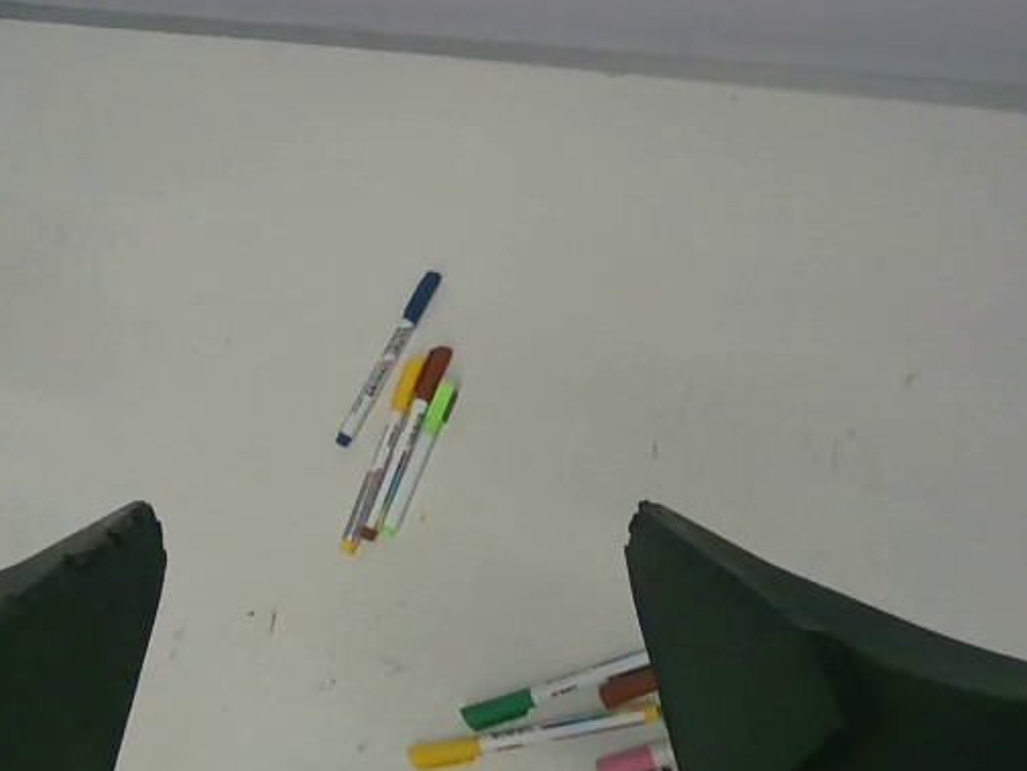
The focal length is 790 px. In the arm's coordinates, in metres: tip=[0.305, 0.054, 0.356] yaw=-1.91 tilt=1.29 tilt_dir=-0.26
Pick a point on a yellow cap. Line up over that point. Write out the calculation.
Yellow cap: at (430, 755)
Spot straight below the gripper: (559, 677)
Error right in the image ≈ -0.075 m
Error up in the image ≈ -0.040 m
Image right, in the arm's axes = (cos(yaw), sin(yaw)) = (cos(-1.91), sin(-1.91)) = (-0.333, -0.943)
Image up, in the arm's axes = (-sin(yaw), cos(yaw)) = (0.943, -0.333)
Move = error right × image right + error up × image up = -0.075 × (-0.333, -0.943) + (-0.040) × (0.943, -0.333) = (-0.013, 0.084) m
Goal = tip + move = (0.305, 0.054) + (-0.013, 0.084) = (0.292, 0.138) m
Length of the move = √((-0.013)² + 0.084²) = 0.085 m
Lined up before the move (within 0.02 m)? 0.085 ≥ 0.02, so no
